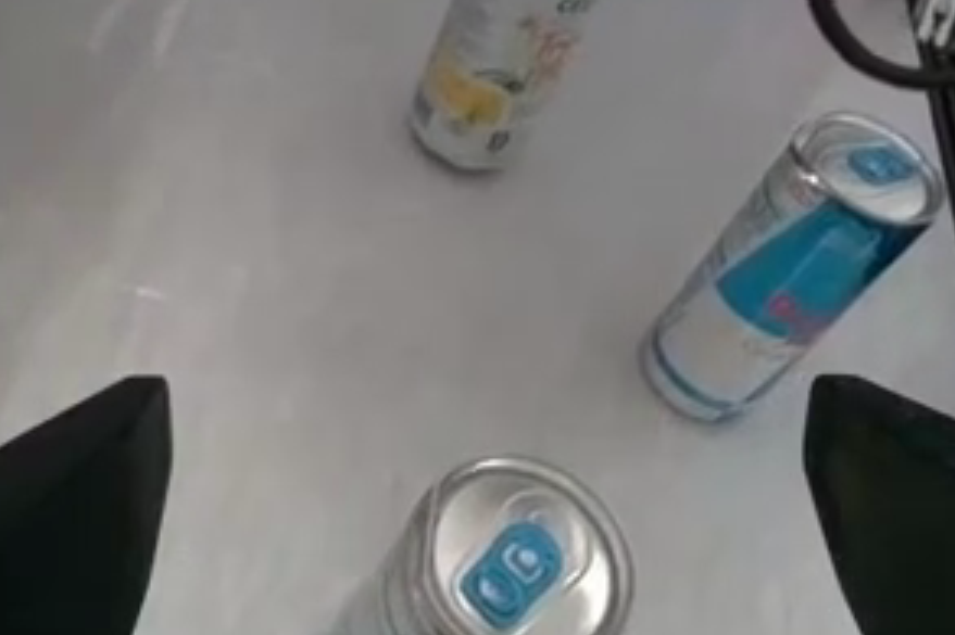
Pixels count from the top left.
Would the blue-and-silver can seen at (x=845, y=203) go between two walls 10 centimetres apart?
=> yes
Tell me how long the blue-and-silver can seen at (x=845, y=203) is, end to end. Use centimeters. Digits only.
=> 13.6
